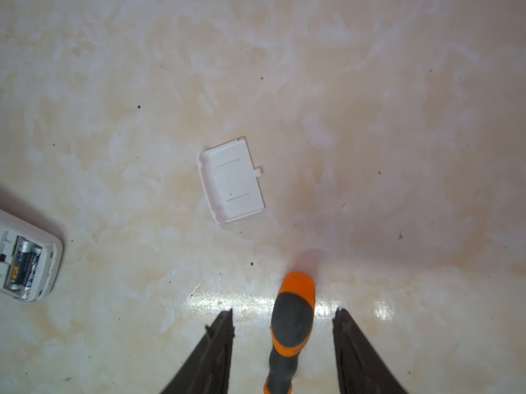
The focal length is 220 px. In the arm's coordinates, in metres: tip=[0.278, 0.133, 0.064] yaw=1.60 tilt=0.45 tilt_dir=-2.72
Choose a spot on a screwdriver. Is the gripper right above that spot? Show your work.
Screwdriver: pixel (294, 305)
Going straight down, the gripper lands at: (290, 282)
Offset right in the picture ≈ 0.004 m
Offset up in the picture ≈ -0.009 m
Picture right, in the arm's axes = (cos(yaw), sin(yaw)) = (cos(1.60), sin(1.60)) = (-0.029, 1.000)
Picture up, in the arm's axes = (-sin(yaw), cos(yaw)) = (-1.000, -0.029)
Move = offset right × picture right + offset up × picture up = 0.004 × (-0.029, 1.000) + (-0.009) × (-1.000, -0.029) = (0.009, 0.004) m
Goal = tip + move = (0.278, 0.133) + (0.009, 0.004) = (0.287, 0.137) m
Length of the move = √(0.009² + 0.004²) = 0.010 m
Lined up (within 0.02 m)? 0.010 < 0.02, so yes
